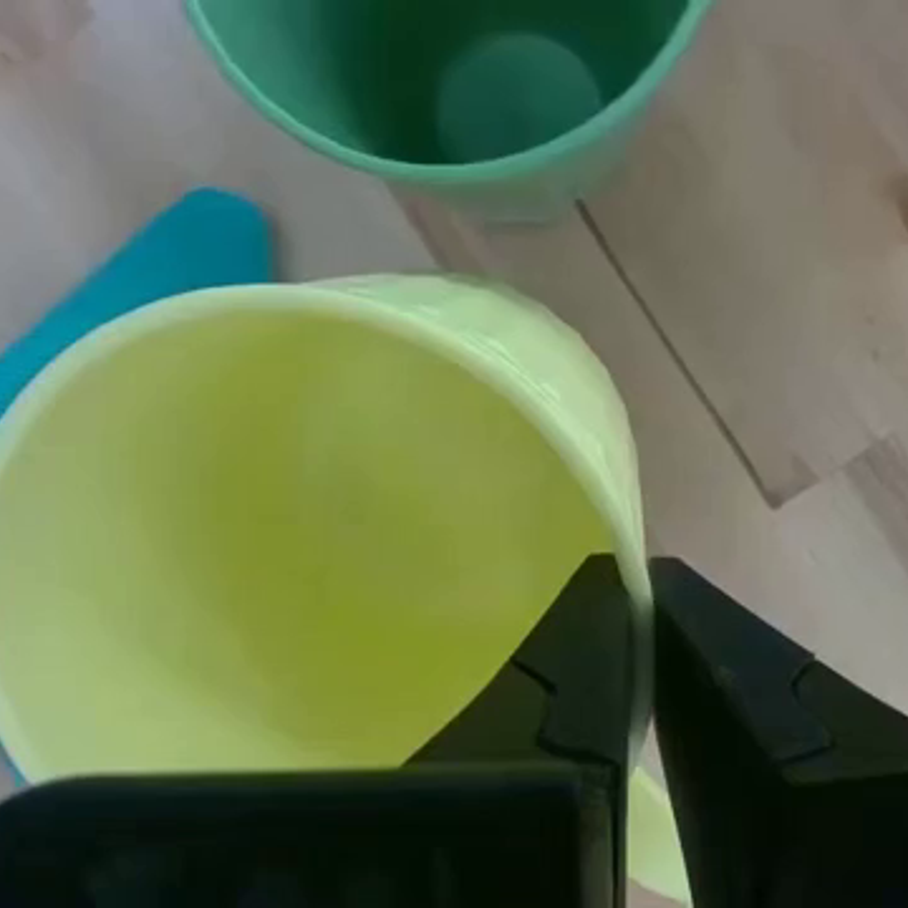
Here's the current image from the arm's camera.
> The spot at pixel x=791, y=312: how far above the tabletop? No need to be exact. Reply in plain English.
The spot at pixel x=791, y=312 is 0 cm above the tabletop.
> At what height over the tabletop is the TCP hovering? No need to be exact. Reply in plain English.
The fingertips are 15 cm off the tabletop.
